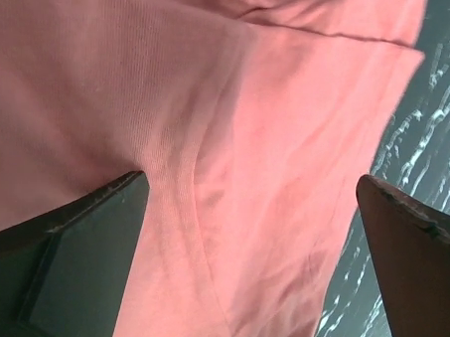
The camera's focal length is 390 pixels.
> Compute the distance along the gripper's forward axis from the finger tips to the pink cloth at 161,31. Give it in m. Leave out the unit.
0.029
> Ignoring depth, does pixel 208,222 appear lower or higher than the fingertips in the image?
lower
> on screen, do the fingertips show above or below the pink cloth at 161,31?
below
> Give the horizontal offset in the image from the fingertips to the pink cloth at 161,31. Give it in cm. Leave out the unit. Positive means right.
-3.1
